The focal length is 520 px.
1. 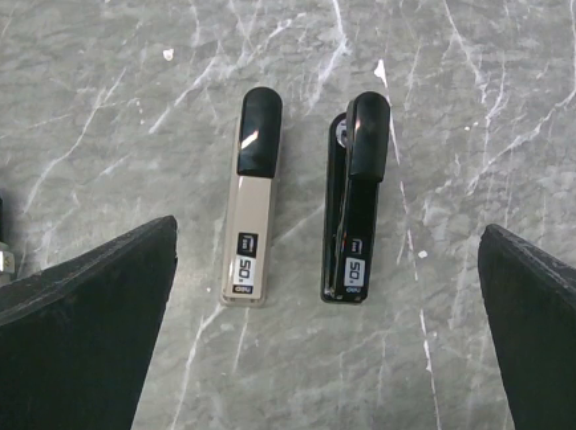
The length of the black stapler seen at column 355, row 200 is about 14.6 cm.
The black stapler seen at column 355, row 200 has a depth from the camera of 36.0 cm.
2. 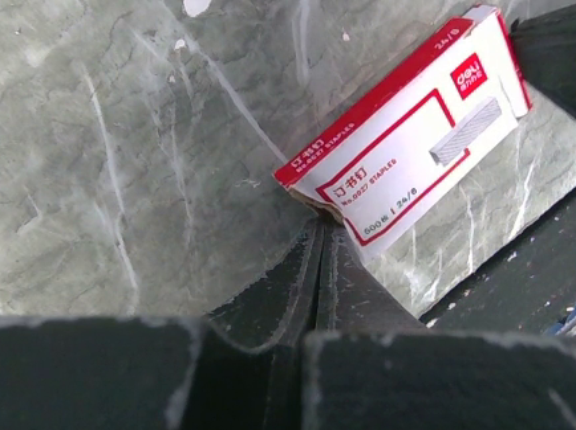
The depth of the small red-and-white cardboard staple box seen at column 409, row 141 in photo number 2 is 14.1 cm.
